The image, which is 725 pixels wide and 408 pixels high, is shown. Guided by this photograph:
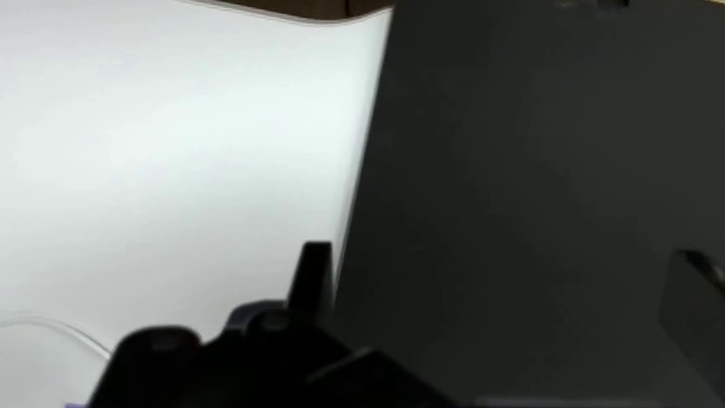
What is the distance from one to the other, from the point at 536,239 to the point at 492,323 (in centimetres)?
9.3

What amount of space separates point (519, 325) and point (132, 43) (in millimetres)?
411

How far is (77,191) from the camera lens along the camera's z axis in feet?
1.845

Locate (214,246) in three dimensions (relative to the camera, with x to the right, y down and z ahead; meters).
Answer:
(-0.134, 0.039, 0.567)

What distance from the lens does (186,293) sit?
591 millimetres

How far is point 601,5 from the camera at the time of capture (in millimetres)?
448

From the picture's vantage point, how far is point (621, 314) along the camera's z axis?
545 mm

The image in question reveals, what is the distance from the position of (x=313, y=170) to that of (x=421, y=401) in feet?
1.457

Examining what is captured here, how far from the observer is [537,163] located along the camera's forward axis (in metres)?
0.498

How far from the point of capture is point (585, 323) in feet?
1.815

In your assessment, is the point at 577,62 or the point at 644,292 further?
the point at 644,292

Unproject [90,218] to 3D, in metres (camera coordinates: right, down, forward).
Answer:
(-0.247, 0.013, 0.572)

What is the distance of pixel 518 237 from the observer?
20.71 inches

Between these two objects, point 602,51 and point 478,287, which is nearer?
point 602,51

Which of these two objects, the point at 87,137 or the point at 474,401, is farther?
the point at 474,401

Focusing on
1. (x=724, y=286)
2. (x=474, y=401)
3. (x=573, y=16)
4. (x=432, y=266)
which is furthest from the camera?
(x=474, y=401)

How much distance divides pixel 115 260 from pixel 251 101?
209 millimetres

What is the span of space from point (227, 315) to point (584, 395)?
34.9 cm

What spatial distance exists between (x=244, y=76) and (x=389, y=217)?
169mm

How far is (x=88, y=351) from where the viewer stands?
63.0cm

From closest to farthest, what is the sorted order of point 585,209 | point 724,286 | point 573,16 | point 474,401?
point 724,286
point 573,16
point 585,209
point 474,401

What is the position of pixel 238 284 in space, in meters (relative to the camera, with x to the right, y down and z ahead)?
(-0.115, 0.075, 0.581)

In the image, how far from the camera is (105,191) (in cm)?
55.9
